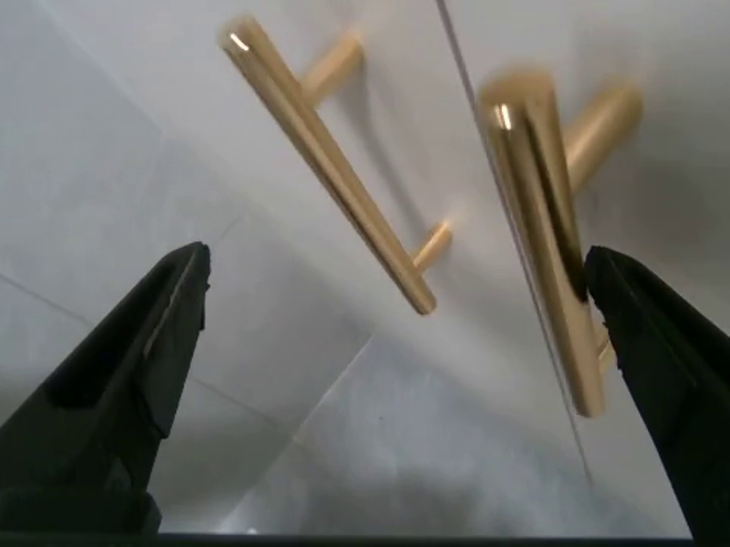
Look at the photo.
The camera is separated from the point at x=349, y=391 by 900 millimeters.
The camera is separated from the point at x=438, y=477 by 751 millimeters.
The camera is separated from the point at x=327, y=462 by 858 millimeters.
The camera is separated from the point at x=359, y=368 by 916 millimeters.
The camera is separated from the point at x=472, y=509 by 705 millimeters.
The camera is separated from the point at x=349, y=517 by 795 millimeters.
